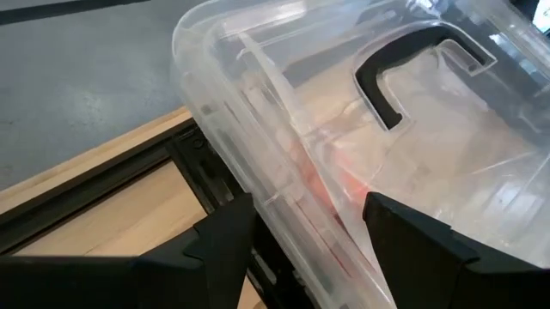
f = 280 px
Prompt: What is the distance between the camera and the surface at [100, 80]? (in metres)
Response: 1.055 metres.

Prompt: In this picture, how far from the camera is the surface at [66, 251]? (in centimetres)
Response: 19.3 centimetres.

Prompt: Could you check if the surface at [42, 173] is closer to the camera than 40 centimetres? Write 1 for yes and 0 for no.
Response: 1

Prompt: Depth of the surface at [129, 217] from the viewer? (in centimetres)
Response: 21.8 centimetres.

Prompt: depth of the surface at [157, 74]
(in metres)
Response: 1.167 metres.

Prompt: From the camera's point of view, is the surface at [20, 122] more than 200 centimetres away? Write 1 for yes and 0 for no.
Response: 0

